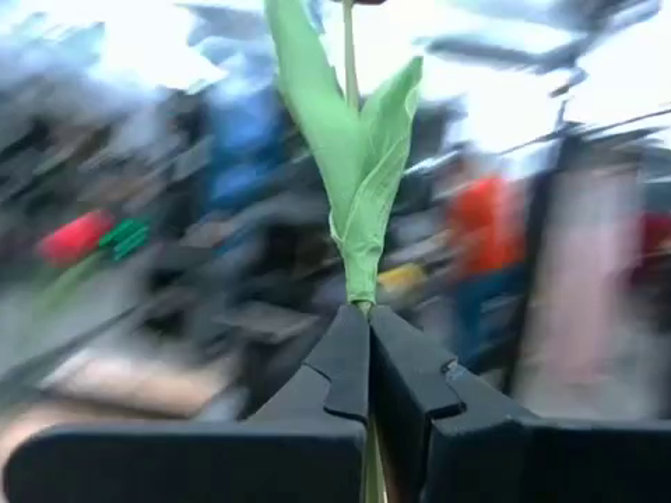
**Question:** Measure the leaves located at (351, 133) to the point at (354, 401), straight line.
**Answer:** The real-world distance between the leaves located at (351, 133) and the point at (354, 401) is approximately 9.1cm.

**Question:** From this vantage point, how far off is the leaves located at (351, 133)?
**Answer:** In this image, the depth of the leaves located at (351, 133) is roughly 13.5cm.

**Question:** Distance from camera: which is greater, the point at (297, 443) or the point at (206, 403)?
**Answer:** Of the point at (297, 443) and the point at (206, 403), the one farther from the camera is the point at (206, 403).

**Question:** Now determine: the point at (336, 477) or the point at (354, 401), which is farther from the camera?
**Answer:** Out of the point at (336, 477) and the point at (354, 401), the one further from the camera is the point at (354, 401).

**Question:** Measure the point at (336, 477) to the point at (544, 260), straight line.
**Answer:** A straight line from the point at (336, 477) to the point at (544, 260) would be 64.8cm long.

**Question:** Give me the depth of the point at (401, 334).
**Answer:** In this image, the depth of the point at (401, 334) is roughly 8.8cm.

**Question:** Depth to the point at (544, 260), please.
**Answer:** The camera sees the point at (544, 260) at a depth of 61.8cm.

